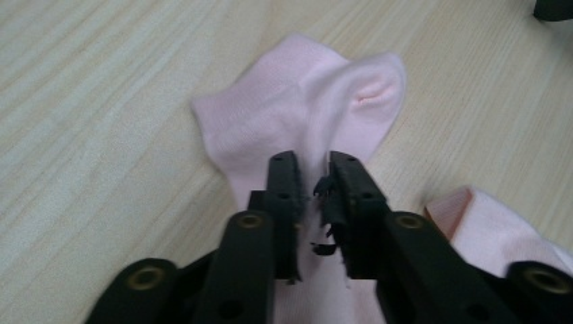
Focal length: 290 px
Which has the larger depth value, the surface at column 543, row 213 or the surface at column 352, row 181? The surface at column 543, row 213.
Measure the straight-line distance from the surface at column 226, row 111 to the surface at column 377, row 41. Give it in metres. Approx. 0.088 meters.
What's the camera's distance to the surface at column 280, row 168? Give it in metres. Approx. 0.092 meters.
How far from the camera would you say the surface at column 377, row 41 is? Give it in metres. Approx. 0.152 meters.
